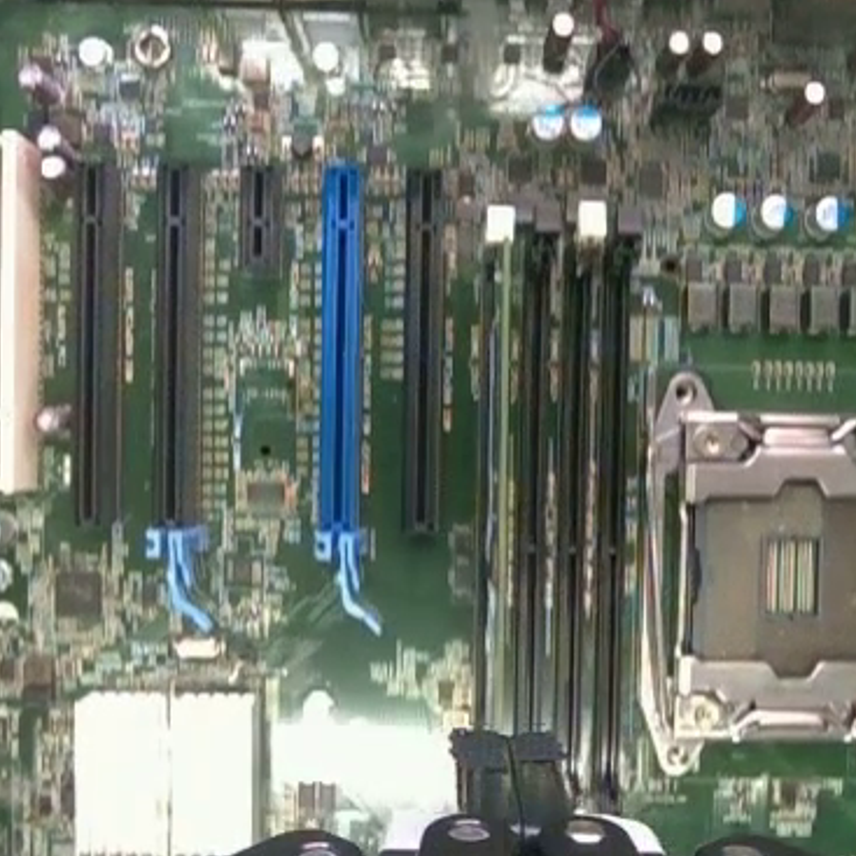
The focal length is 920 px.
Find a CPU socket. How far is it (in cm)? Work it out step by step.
Position in the image: (794, 621)
Edge pixels: (797, 416), (797, 740)
Span in the image = 740 - 416 = 324 px
Actual span: about 8.3 cm
Depth = focal length * actual span / span in the image = 920 * 8.3 / 324 = 23.6 cm
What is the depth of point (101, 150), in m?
0.232
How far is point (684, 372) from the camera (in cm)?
23.8
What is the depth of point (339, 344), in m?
0.232
